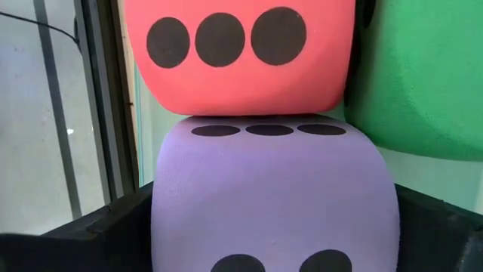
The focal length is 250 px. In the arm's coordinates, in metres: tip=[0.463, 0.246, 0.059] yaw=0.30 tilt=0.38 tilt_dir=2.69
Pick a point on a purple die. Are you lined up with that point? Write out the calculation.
Purple die: pixel (275, 197)
Where the gripper would land: (266, 181)
Error right in the image ≈ 0.011 m
Error up in the image ≈ 0.009 m, ignoring height (the point only appears below the landing spot because of the viewpoint)
Image right, in the arm's axes = (cos(yaw), sin(yaw)) = (cos(0.30), sin(0.30)) = (0.955, 0.296)
Image up, in the arm's axes = (-sin(yaw), cos(yaw)) = (-0.296, 0.955)
Move = error right * image right + error up * image up = 0.011 * (0.955, 0.296) + 0.009 * (-0.296, 0.955) = (0.008, 0.012) m
New position = tip + move = (0.463, 0.246) + (0.008, 0.012) = (0.471, 0.258) m
Length of the move = sqrt(0.008^2 + 0.012^2) = 0.014 m
Lined up (within 0.02 m)? 0.014 < 0.02, so yes
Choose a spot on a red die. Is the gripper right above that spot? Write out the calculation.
Red die: pixel (238, 56)
Where the gripper would land: (266, 181)
Error right in the image ≈ -0.001 m
Error up in the image ≈ 0.046 m
Image right, in the arm's axes = (cos(yaw), sin(yaw)) = (cos(0.30), sin(0.30)) = (0.955, 0.296)
Image up, in the arm's axes = (-sin(yaw), cos(yaw)) = (-0.296, 0.955)
Move = error right * image right + error up * image up = -0.001 * (0.955, 0.296) + 0.046 * (-0.296, 0.955) = (-0.015, 0.044) m
New position = tip + move = (0.463, 0.246) + (-0.015, 0.044) = (0.448, 0.290) m
Length of the move = sqrt((-0.015)^2 + 0.044^2) = 0.046 m
Lined up (within 0.02 m)? 0.046 >= 0.02, so no
